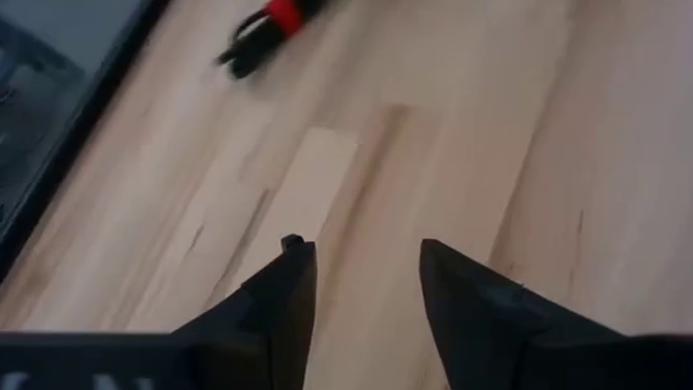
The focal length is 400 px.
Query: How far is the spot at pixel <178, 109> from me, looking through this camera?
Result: approx. 335 millimetres
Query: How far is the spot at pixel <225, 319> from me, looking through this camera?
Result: approx. 62 millimetres
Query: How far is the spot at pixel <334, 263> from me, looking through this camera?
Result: approx. 220 millimetres
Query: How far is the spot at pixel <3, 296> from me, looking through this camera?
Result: approx. 330 millimetres
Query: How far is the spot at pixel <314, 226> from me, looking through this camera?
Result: approx. 235 millimetres
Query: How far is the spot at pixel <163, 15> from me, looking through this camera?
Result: approx. 412 millimetres
